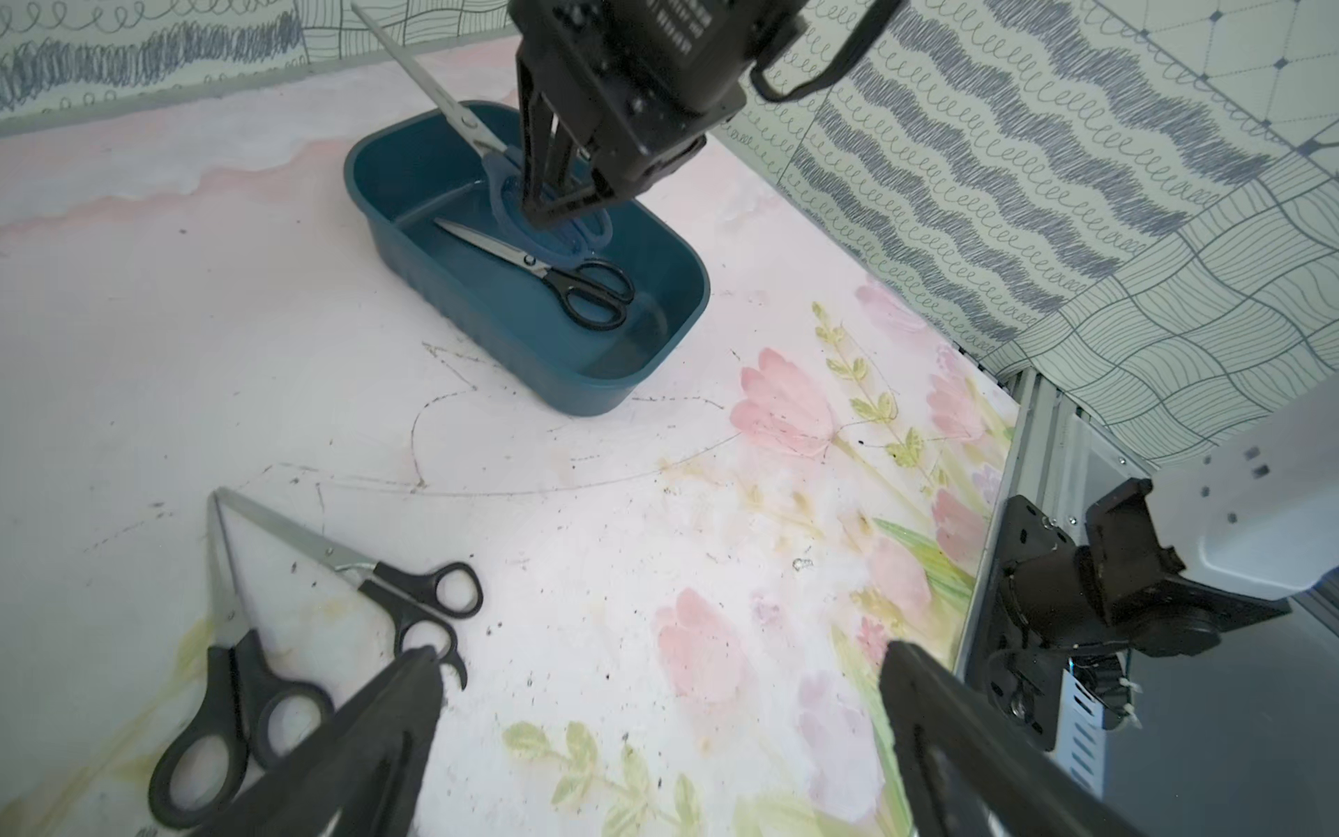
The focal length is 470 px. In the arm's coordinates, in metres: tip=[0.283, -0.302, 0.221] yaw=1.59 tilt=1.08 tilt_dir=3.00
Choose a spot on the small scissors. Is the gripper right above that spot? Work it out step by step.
Small scissors: pixel (406, 594)
Where the gripper would land: (553, 715)
Offset right in the image ≈ -0.087 m
Offset up in the image ≈ 0.053 m
Image right, in the arm's axes = (cos(yaw), sin(yaw)) = (cos(1.59), sin(1.59)) = (-0.019, 1.000)
Image up, in the arm's axes = (-sin(yaw), cos(yaw)) = (-1.000, -0.019)
Move = offset right · image right + offset up · image up = -0.087 · (-0.019, 1.000) + 0.053 · (-1.000, -0.019) = (-0.051, -0.088) m
Goal = tip + move = (0.283, -0.302) + (-0.051, -0.088) = (0.232, -0.390) m
Length of the move = √((-0.051)² + (-0.088)²) = 0.102 m
Lined up (within 0.02 m)? 0.102 ≥ 0.02, so no
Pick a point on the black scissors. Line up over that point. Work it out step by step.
Black scissors: pixel (569, 283)
Where the gripper would land: (553, 715)
Offset right in the image ≈ -0.024 m (measured in the arm's xy plane; from this camera angle, the point appears right of the landing spot)
Offset up in the image ≈ 0.283 m
Image right, in the arm's axes = (cos(yaw), sin(yaw)) = (cos(1.59), sin(1.59)) = (-0.019, 1.000)
Image up, in the arm's axes = (-sin(yaw), cos(yaw)) = (-1.000, -0.019)
Move = offset right · image right + offset up · image up = -0.024 · (-0.019, 1.000) + 0.283 · (-1.000, -0.019) = (-0.283, -0.029) m
Goal = tip + move = (0.283, -0.302) + (-0.283, -0.029) = (0.000, -0.331) m
Length of the move = √((-0.283)² + (-0.029)²) = 0.284 m
Lined up already (within 0.02 m)? 0.284 ≥ 0.02, so no
